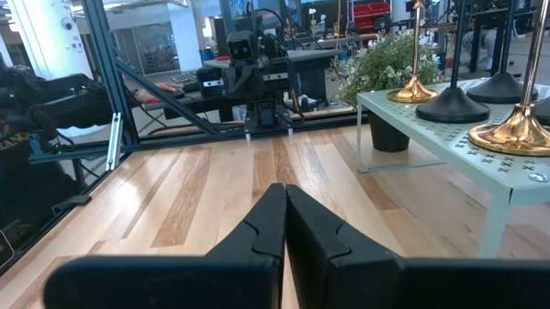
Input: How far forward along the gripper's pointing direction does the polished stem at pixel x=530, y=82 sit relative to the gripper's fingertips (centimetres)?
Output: The polished stem at pixel x=530, y=82 is 13.5 centimetres ahead.
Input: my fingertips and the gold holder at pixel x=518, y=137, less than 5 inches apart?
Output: No
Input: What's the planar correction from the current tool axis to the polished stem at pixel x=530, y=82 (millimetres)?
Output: You'd move 200 millimetres right and 20 millimetres up.
